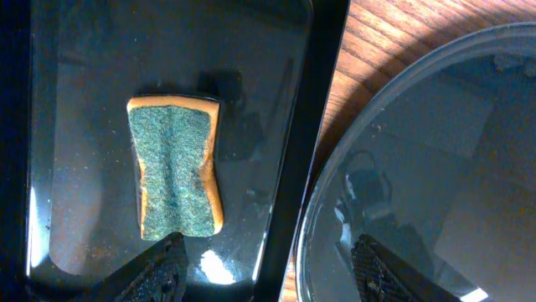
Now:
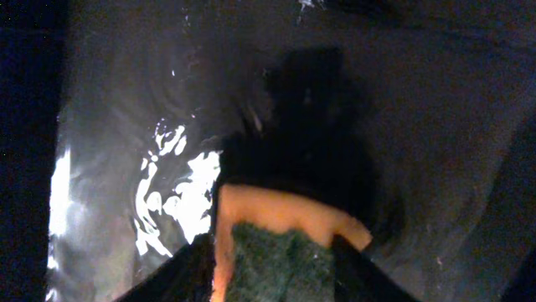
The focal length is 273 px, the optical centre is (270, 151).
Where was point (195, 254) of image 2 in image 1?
on the gripper
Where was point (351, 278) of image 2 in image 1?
on the gripper
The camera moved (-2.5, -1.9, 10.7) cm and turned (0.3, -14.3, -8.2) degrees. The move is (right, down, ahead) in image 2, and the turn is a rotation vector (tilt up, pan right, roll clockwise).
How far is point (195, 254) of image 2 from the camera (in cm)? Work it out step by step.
In image 1: it moves with the camera, so can't triangulate
Depth by eye: about 7.6 cm
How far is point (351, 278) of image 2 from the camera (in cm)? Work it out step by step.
In image 1: it moves with the camera, so can't triangulate
Depth by eye: about 7.0 cm
